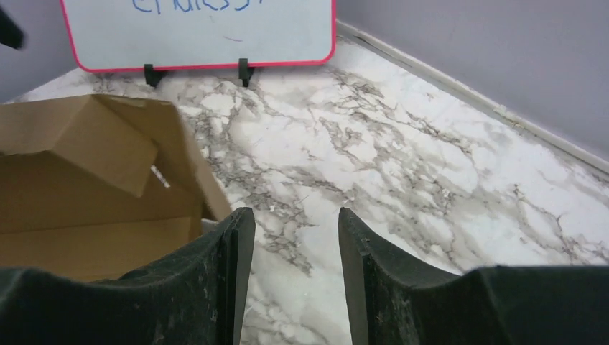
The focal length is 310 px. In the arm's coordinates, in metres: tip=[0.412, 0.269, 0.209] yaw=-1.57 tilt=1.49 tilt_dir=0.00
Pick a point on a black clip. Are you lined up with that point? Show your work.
Black clip: at (246, 71)
Going straight down, the gripper lands at: (310, 306)
Offset right in the image ~ -0.091 m
Offset up in the image ~ 0.328 m
Image right, in the arm's axes = (cos(yaw), sin(yaw)) = (cos(-1.57), sin(-1.57)) = (0.001, -1.000)
Image up, in the arm's axes = (-sin(yaw), cos(yaw)) = (1.000, 0.001)
Move = offset right * image right + offset up * image up = -0.091 * (0.001, -1.000) + 0.328 * (1.000, 0.001) = (0.328, 0.091) m
New position = tip + move = (0.412, 0.269) + (0.328, 0.091) = (0.740, 0.360) m
Length of the move = sqrt(0.328**2 + 0.091**2) = 0.340 m
Lined up (within 0.02 m)? 0.340 >= 0.02, so no
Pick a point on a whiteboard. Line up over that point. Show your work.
Whiteboard: at (171, 34)
Going straight down, the gripper lands at: (310, 306)
Offset right in the image ~ -0.204 m
Offset up in the image ~ 0.378 m
Image right, in the arm's axes = (cos(yaw), sin(yaw)) = (cos(-1.57), sin(-1.57)) = (0.001, -1.000)
Image up, in the arm's axes = (-sin(yaw), cos(yaw)) = (1.000, 0.001)
Move = offset right * image right + offset up * image up = -0.204 * (0.001, -1.000) + 0.378 * (1.000, 0.001) = (0.378, 0.204) m
New position = tip + move = (0.412, 0.269) + (0.378, 0.204) = (0.790, 0.473) m
Length of the move = sqrt(0.378**2 + 0.204**2) = 0.430 m
Lined up to begin with (within 0.02 m)? 0.430 >= 0.02, so no
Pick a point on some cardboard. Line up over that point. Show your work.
Cardboard: at (133, 217)
Going straight down, the gripper lands at: (310, 306)
Offset right in the image ~ -0.199 m
Offset up in the image ~ 0.094 m
Image right, in the arm's axes = (cos(yaw), sin(yaw)) = (cos(-1.57), sin(-1.57)) = (0.001, -1.000)
Image up, in the arm's axes = (-sin(yaw), cos(yaw)) = (1.000, 0.001)
Move = offset right * image right + offset up * image up = -0.199 * (0.001, -1.000) + 0.094 * (1.000, 0.001) = (0.094, 0.199) m
New position = tip + move = (0.412, 0.269) + (0.094, 0.199) = (0.506, 0.468) m
Length of the move = sqrt(0.094**2 + 0.199**2) = 0.220 m
Lined up to begin with (within 0.02 m)? 0.220 >= 0.02, so no
